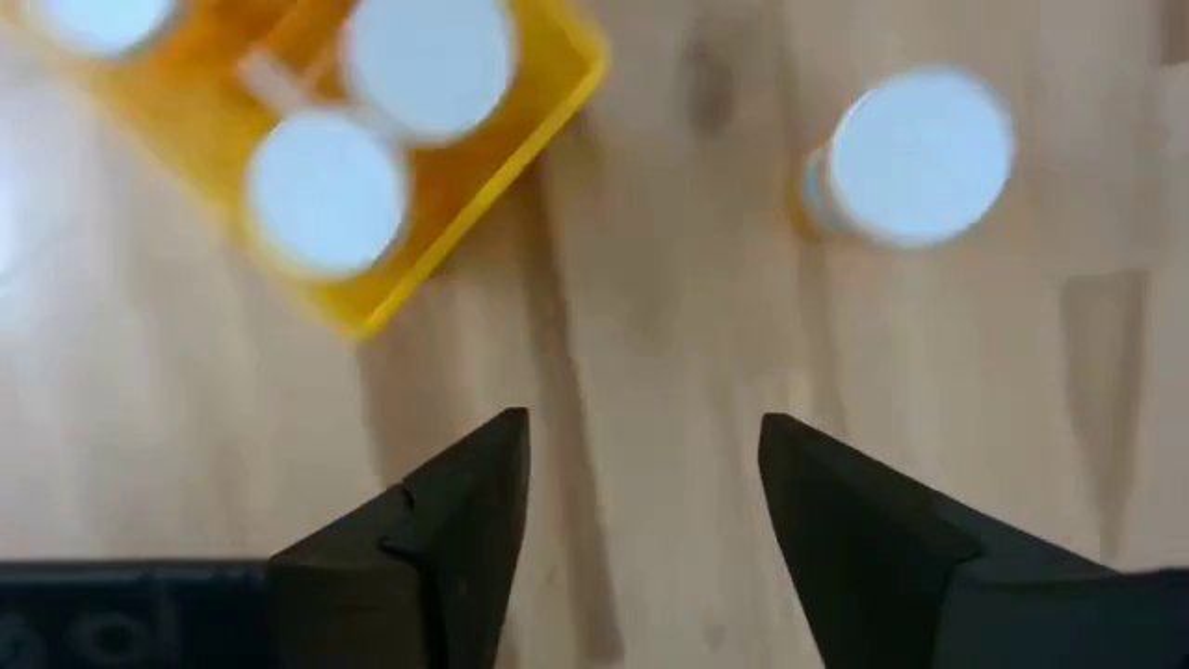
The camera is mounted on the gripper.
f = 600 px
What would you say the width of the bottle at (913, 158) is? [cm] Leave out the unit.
4.7
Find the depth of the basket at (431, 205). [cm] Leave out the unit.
17.9
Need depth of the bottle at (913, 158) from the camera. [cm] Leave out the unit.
15.9
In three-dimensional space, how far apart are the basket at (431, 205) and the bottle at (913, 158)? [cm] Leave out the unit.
13.5
